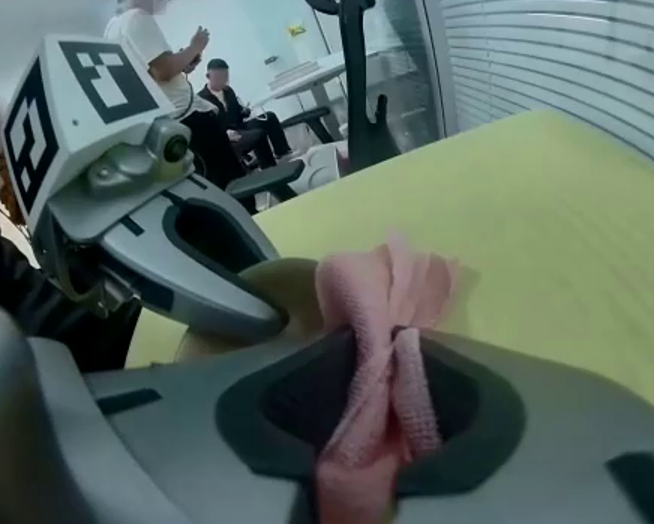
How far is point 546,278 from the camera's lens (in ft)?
0.341

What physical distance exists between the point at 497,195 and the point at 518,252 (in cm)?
6.0

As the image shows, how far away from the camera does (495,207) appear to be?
146 mm

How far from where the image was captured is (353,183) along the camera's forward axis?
23.5cm

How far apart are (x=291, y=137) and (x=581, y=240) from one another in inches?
101.64

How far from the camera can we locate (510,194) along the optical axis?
14.5 centimetres

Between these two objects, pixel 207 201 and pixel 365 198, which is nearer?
pixel 207 201

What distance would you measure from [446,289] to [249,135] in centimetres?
205.5

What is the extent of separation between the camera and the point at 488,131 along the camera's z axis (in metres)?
0.195

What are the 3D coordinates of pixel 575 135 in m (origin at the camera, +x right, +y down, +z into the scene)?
(0.278, -0.131, 0.134)

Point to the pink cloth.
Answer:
(377,353)

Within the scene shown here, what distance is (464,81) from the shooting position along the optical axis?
336 millimetres

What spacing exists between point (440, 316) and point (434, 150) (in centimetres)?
18.8

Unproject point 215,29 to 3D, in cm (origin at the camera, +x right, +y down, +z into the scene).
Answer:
(-167.9, -289.0, 195.4)

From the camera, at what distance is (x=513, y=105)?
242 millimetres

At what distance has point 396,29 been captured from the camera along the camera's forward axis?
16.79 inches

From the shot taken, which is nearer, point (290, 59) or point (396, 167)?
point (396, 167)

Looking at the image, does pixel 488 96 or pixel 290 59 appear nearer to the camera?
pixel 488 96
